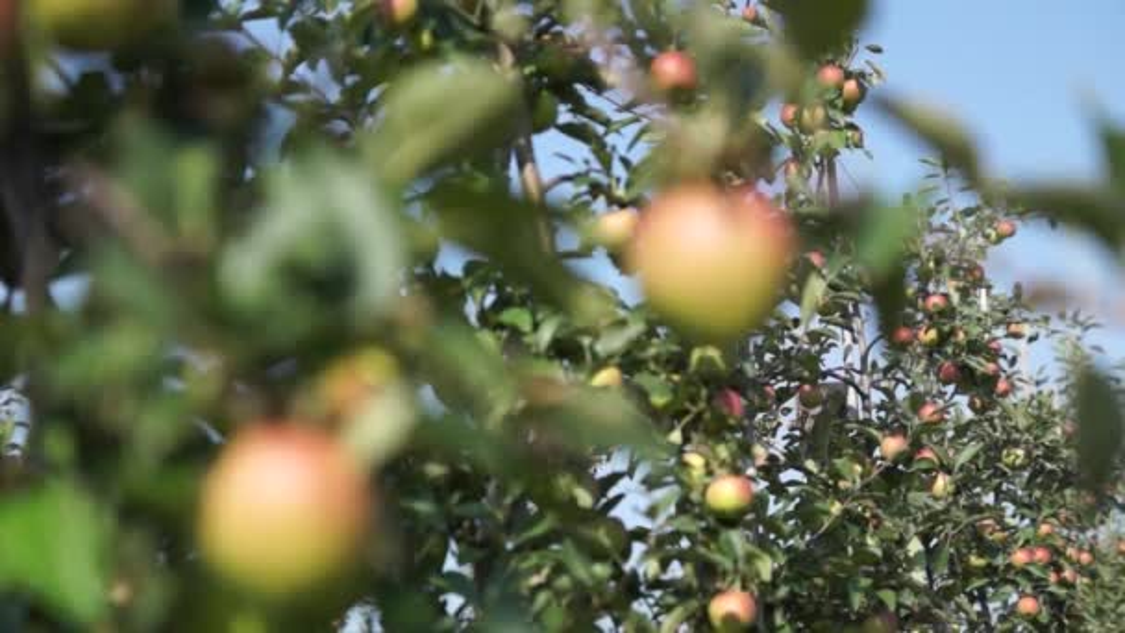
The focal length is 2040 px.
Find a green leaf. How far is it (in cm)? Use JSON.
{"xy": [1098, 428], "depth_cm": 91.4}
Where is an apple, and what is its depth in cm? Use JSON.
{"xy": [282, 509], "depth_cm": 90.2}
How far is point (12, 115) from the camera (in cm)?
111.3
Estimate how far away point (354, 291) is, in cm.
85.0
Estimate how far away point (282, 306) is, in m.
0.871
